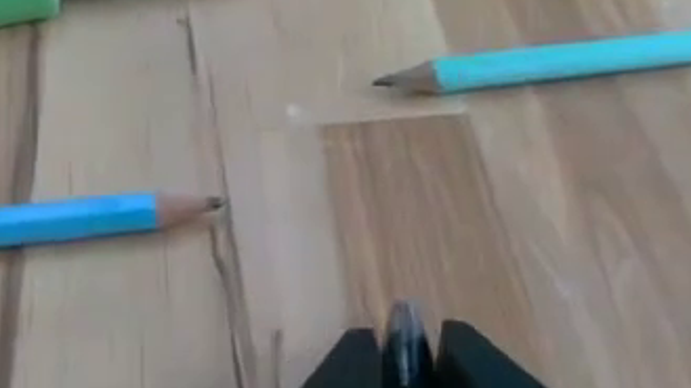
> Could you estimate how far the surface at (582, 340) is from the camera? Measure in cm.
11 centimetres
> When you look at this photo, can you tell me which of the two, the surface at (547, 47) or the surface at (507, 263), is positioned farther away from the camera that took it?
the surface at (547, 47)
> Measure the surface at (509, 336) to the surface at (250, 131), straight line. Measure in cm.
6 centimetres
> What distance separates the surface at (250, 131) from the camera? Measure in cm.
13 centimetres
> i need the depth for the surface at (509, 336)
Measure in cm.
11 centimetres
